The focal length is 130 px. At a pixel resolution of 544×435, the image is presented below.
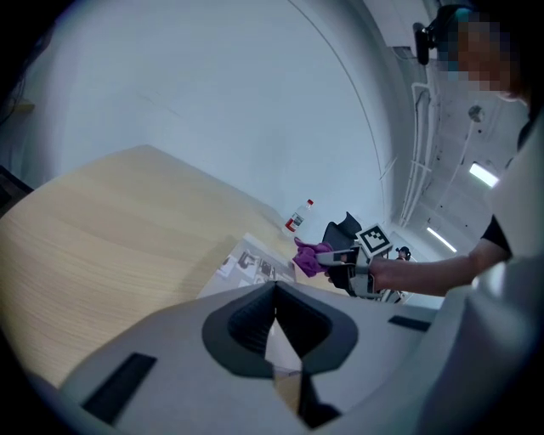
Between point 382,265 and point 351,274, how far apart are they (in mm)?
76

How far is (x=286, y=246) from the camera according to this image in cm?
56.4

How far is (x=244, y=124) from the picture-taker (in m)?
0.692

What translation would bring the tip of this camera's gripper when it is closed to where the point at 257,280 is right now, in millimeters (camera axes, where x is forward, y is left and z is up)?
(110, 35, -63)

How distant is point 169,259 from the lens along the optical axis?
17.7cm

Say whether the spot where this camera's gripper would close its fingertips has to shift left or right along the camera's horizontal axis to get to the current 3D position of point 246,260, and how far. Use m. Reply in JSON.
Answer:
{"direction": "left", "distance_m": 0.061}

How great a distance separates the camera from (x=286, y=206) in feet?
3.982

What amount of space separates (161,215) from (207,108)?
0.709 m

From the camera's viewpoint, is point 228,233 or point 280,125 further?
point 280,125

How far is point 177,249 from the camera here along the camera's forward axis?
0.203 m

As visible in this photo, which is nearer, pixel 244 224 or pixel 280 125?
pixel 244 224

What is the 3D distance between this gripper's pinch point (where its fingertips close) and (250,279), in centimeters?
12.6

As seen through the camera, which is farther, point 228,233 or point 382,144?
point 382,144

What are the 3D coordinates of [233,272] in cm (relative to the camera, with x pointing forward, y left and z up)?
(20.1, 6.5, -9.3)

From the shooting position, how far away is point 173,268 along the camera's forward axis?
16.9 cm

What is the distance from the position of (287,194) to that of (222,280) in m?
1.040

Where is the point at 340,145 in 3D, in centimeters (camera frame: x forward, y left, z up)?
(108.1, -67.6, 71.2)

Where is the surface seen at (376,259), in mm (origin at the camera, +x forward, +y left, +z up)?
(233, -233, -95)

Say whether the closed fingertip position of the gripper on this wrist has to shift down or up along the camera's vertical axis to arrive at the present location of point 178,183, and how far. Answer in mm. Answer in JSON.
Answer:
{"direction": "up", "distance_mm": 177}

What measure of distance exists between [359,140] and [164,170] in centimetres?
171.8

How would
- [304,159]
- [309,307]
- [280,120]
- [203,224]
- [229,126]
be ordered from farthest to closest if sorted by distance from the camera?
[304,159]
[280,120]
[229,126]
[203,224]
[309,307]

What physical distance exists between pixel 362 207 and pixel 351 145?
128.7cm

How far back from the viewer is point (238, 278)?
198mm

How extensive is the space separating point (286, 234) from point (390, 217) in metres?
4.767

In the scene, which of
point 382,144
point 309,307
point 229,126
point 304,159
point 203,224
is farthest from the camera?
point 382,144

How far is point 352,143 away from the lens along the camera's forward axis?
112.2 cm

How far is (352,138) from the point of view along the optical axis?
1083 millimetres
